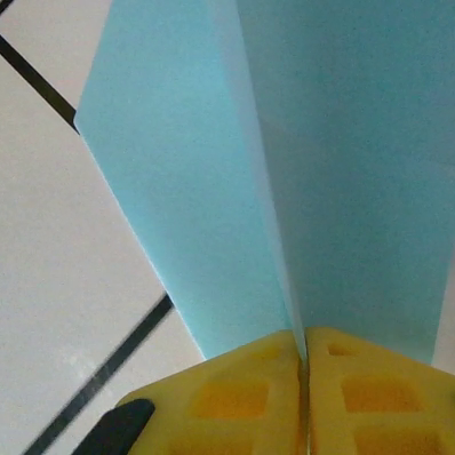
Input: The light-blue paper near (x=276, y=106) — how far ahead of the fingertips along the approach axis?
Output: 3.7 centimeters
